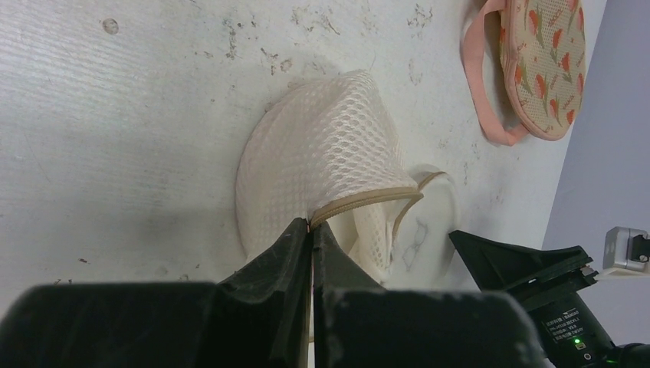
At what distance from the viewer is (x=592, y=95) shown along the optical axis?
65.8cm

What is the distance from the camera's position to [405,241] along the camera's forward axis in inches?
13.52

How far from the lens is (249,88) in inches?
8.17

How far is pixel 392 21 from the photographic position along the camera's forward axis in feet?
0.90

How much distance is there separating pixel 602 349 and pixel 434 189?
0.658 feet

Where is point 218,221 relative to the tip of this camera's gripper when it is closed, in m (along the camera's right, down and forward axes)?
(-0.061, 0.005, 0.061)

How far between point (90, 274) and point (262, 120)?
0.408ft

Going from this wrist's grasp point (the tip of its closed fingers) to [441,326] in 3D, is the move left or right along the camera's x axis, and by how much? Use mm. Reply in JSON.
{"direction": "right", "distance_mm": 16}

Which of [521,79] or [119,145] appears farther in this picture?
[521,79]

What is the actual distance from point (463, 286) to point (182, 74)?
16.91 inches

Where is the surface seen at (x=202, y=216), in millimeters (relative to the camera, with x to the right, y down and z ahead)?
(-74, 17, 204)

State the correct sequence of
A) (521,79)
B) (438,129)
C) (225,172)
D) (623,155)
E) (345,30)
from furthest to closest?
(623,155)
(521,79)
(438,129)
(345,30)
(225,172)

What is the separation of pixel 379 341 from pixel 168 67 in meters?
0.19

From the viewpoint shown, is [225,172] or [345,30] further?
[345,30]

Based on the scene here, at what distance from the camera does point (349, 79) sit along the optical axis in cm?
18.1

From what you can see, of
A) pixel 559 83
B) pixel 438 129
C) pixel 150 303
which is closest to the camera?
pixel 150 303

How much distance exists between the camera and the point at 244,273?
85mm

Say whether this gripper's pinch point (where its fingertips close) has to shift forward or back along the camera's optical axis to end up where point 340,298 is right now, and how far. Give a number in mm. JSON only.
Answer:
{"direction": "back", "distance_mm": 117}

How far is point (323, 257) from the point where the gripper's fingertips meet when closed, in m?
0.05

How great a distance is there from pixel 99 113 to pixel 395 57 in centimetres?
22.6

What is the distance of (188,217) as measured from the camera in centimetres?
19.8

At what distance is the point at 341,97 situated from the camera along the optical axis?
0.551 feet

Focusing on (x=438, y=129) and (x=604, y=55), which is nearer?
(x=438, y=129)

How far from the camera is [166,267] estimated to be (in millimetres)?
195

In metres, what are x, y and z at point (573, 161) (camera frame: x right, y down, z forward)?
(0.508, -0.054, 0.664)

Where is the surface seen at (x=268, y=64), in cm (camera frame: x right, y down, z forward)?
(-3.5, -7.9, 21.3)

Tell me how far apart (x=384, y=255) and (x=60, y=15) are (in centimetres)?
20.9
